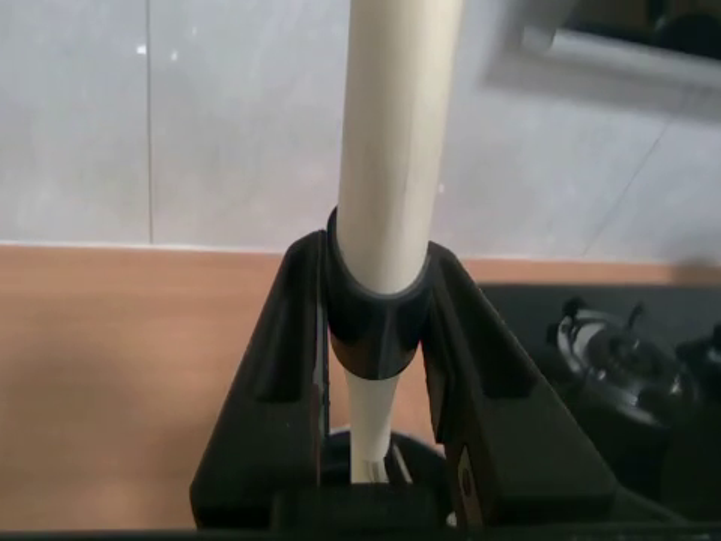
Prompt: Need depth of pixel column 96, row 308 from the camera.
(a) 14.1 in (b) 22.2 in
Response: (b)

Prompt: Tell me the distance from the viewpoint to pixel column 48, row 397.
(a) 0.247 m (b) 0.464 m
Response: (b)

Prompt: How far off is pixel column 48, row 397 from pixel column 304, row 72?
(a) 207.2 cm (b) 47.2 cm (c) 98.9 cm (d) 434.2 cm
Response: (b)

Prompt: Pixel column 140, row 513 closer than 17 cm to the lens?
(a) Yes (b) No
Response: (b)

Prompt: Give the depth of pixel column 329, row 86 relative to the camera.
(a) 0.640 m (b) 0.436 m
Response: (a)

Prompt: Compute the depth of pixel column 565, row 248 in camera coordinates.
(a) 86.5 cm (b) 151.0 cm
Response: (a)

